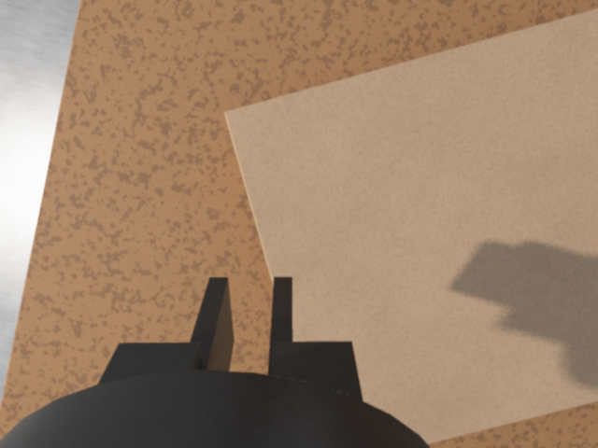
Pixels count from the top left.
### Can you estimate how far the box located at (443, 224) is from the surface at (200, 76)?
Approx. 13.0 centimetres.

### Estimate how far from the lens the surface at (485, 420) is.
Approx. 17.2 centimetres.

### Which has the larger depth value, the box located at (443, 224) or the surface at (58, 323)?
The surface at (58, 323).

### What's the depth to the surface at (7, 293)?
Approx. 85.6 centimetres.

